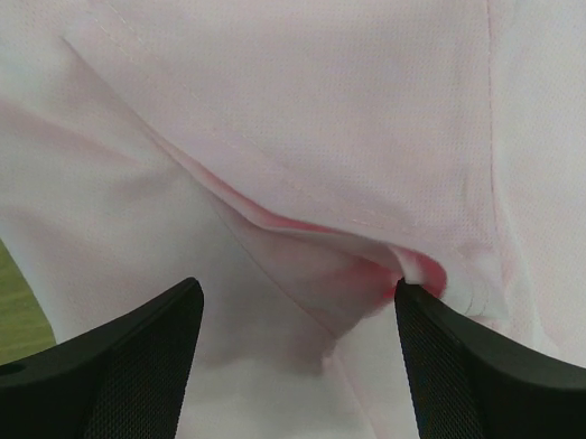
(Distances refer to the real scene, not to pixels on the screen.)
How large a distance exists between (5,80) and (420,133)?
133mm

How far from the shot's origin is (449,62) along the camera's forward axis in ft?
0.471

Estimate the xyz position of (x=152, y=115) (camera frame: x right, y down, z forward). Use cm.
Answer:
(-4.5, -3.3, 14.4)

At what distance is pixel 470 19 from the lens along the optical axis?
0.463 feet

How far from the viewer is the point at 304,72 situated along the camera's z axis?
143 millimetres

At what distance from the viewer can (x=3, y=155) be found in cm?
14.5

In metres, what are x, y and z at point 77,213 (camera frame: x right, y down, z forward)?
(-0.072, -0.002, 0.149)

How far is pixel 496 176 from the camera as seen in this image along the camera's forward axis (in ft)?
0.492

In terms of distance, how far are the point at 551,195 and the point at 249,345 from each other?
124 mm

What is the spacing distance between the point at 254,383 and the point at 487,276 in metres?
0.095

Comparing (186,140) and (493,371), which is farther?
(186,140)

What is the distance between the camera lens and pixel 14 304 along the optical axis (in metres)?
0.161

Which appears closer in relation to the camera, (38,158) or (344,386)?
(38,158)

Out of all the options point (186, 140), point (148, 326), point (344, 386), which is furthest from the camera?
point (344, 386)

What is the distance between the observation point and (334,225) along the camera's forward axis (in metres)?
0.145

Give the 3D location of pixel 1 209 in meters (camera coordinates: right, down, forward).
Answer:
(-0.097, -0.003, 0.150)

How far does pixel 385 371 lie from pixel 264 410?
0.049 metres

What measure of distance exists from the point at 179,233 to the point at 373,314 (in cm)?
7.4

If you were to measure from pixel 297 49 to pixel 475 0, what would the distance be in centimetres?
6.0

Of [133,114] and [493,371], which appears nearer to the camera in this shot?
[493,371]

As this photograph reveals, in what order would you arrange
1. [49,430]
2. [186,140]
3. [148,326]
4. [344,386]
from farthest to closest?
[344,386] > [186,140] > [148,326] > [49,430]

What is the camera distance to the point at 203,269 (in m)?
0.156

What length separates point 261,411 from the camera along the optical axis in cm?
16.9
